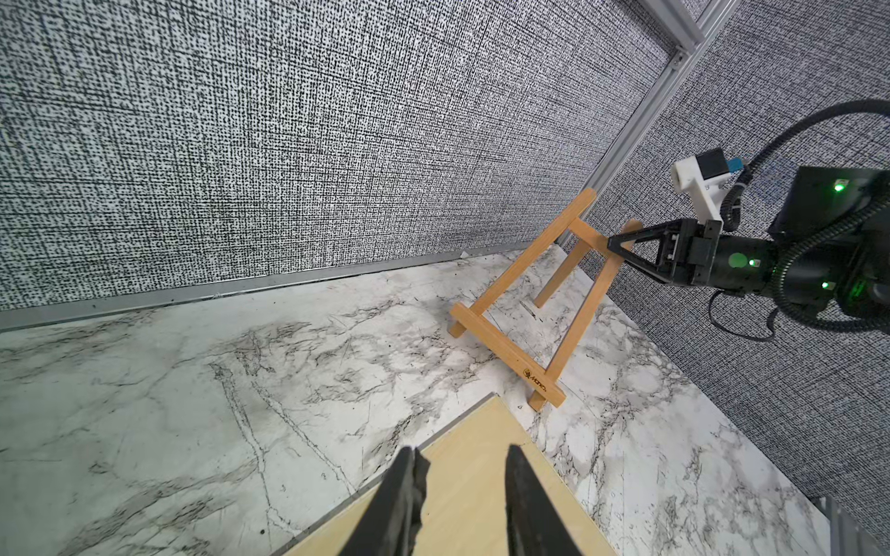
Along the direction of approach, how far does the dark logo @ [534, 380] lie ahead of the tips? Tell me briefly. Around 0.250 metres forward.
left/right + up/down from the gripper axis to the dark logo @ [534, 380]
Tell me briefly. Go 0.108 metres right and 0.206 metres down.
